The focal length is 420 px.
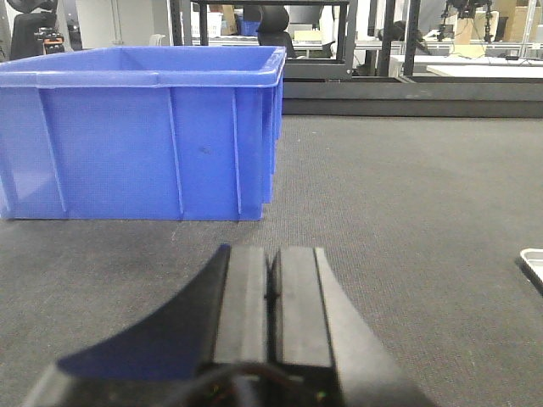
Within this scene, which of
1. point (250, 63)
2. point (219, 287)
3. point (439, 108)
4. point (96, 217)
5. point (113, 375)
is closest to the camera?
point (113, 375)

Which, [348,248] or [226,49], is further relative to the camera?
[226,49]

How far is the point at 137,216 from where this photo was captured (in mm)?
488

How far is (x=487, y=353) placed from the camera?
0.292m

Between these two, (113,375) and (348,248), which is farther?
(348,248)

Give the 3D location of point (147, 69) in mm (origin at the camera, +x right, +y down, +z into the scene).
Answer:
(-228, -231, 838)

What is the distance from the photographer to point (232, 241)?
17.85 inches

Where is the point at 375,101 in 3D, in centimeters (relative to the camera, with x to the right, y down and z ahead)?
(27.6, -20.4, 102.2)

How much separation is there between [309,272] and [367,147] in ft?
2.352

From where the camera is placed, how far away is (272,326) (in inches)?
3.23

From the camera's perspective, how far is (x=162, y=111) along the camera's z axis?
427mm

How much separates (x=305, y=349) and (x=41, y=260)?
0.406m

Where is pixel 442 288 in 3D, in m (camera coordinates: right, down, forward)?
(0.156, 0.089, 0.364)

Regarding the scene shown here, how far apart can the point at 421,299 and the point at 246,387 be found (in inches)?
12.46

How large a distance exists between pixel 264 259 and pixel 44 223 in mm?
466

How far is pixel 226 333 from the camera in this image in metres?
0.075

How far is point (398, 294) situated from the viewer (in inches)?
14.03

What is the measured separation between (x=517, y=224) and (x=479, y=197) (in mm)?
85

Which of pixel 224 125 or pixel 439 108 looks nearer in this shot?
pixel 224 125

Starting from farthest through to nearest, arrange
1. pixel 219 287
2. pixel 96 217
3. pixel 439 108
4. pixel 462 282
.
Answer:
pixel 439 108 → pixel 96 217 → pixel 462 282 → pixel 219 287

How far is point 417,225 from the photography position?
1.568ft

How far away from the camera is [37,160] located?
1.501 ft
